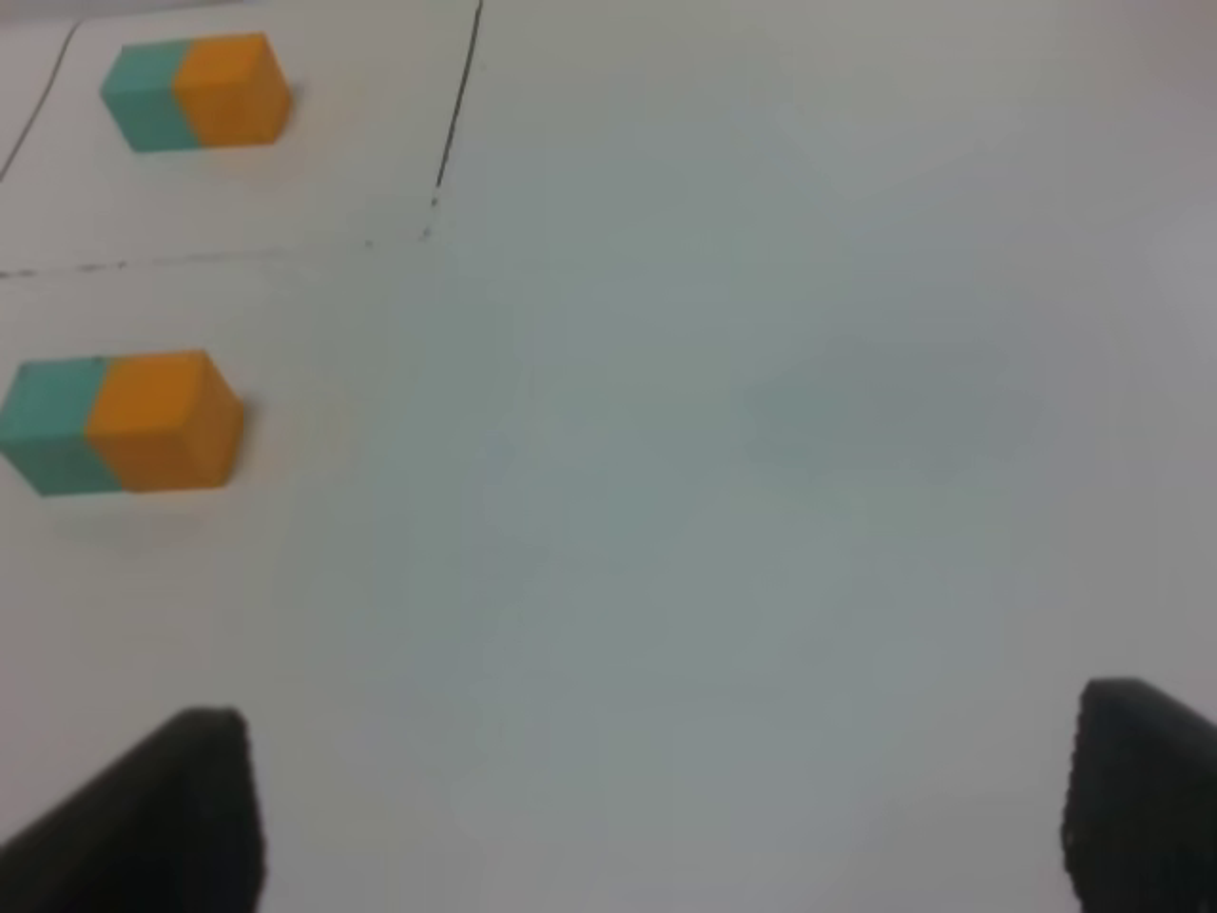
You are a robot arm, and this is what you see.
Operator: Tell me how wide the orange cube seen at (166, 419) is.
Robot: 5.9 cm
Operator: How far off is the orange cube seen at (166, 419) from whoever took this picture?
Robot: 43.7 cm
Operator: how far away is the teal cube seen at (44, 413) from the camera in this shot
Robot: 45.0 cm
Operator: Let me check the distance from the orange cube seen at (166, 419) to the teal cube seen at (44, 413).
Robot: 5.3 cm
